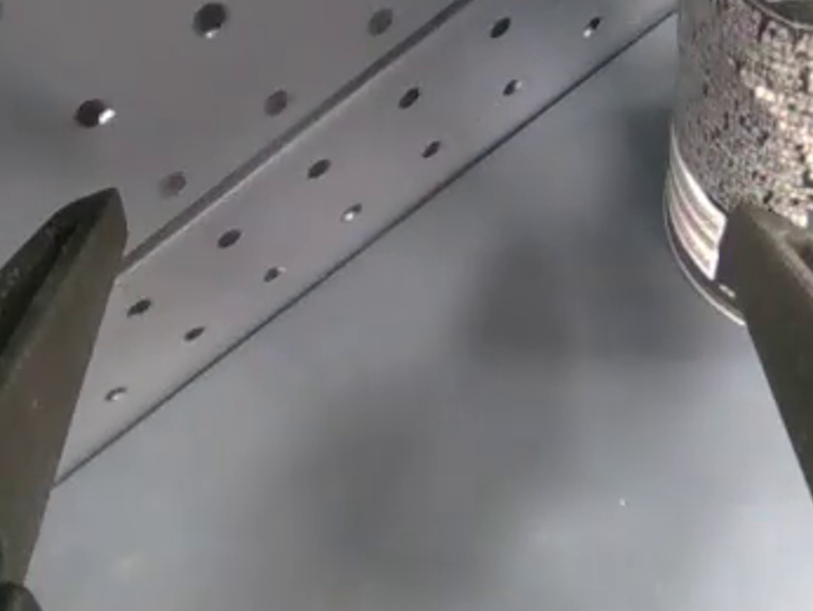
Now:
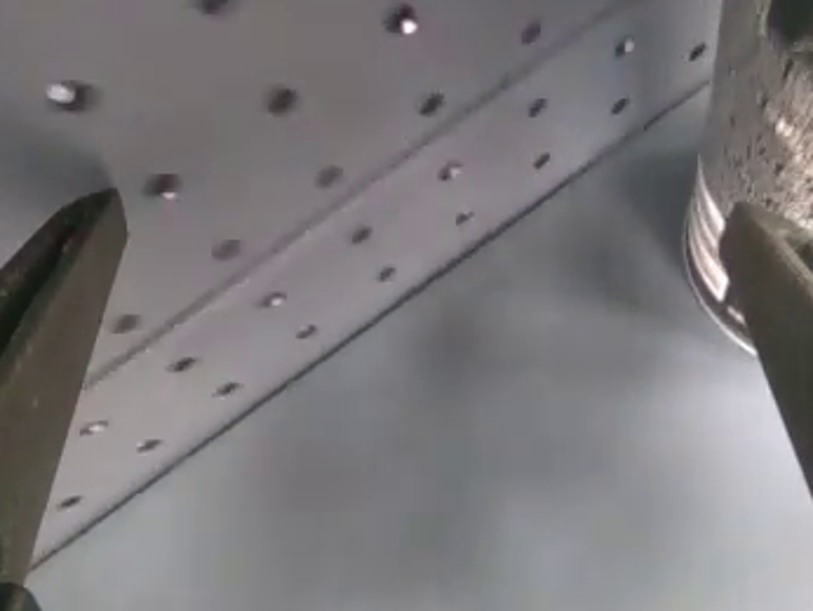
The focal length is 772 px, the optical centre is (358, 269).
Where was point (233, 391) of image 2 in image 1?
[205, 334]
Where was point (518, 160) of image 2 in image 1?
[484, 88]
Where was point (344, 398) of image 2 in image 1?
[318, 340]
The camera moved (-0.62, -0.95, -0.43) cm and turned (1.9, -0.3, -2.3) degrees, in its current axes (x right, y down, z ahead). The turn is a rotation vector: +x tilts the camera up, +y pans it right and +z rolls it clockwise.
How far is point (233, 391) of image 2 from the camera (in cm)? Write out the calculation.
In image 1: (205, 334)
Lens distortion: small
With the camera's turn undone = (205, 334) rotated by (-1.9, 0.3, 2.3) degrees = (206, 354)
Parallax in y = 354 - 391 = -37 px
Pixels from centre = 354 - 269 = 85 px
Depth = (focal length · move down - pixels from centre · move ahead) / parallax = (772 · (-0.95) - 85 · (-0.43)) / (-37) = (-733.4 - (-36.55)) / (-37) = -696.85 / (-37) = 18.8 cm
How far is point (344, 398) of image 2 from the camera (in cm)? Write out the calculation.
In image 1: (318, 340)
Lens distortion: small
With the camera's turn undone = (318, 340) rotated by (-1.9, 0.3, 2.3) degrees = (319, 364)
Parallax in y = 364 - 398 = -34 px
Pixels from centre = 364 - 269 = 95 px
Depth = (focal length · move down - pixels from centre · move ahead) / parallax = (772 · (-0.95) - 95 · (-0.43)) / (-34) = (-733.4 - (-40.85)) / (-34) = -692.55 / (-34) = 20.4 cm
